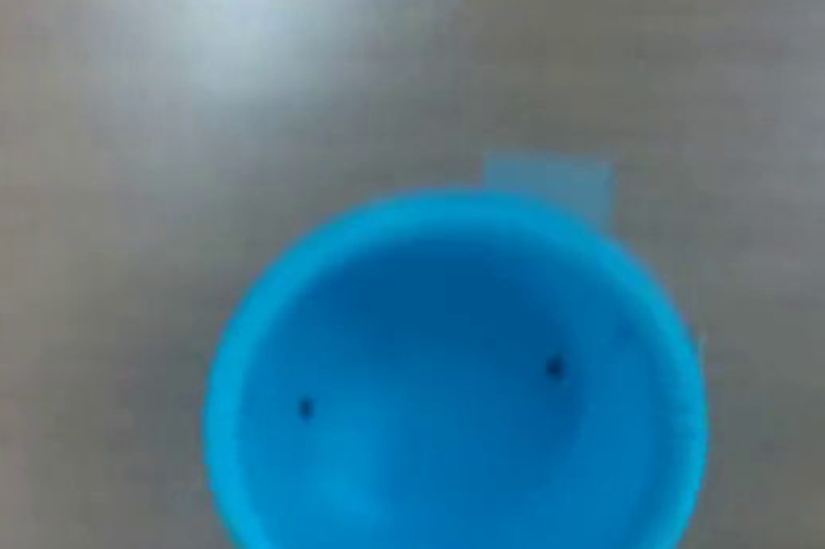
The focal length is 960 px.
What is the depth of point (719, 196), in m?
0.257
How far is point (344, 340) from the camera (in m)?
0.261
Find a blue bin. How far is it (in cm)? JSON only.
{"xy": [456, 402], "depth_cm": 26.3}
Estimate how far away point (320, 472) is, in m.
0.263
